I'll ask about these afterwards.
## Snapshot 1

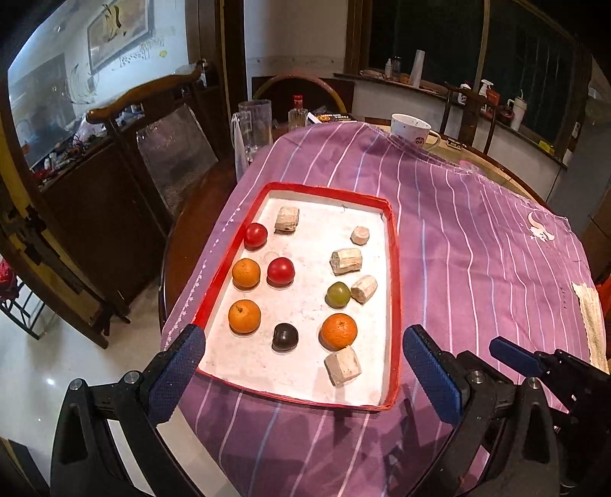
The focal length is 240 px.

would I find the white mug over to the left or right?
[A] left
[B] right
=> B
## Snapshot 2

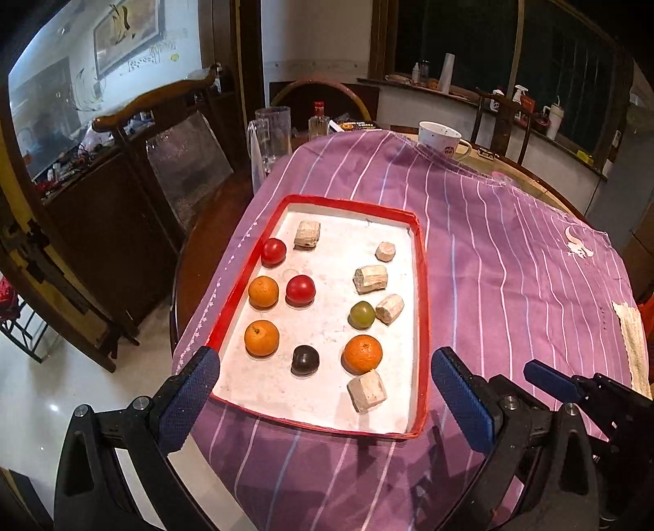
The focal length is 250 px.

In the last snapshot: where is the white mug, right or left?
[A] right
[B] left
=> A
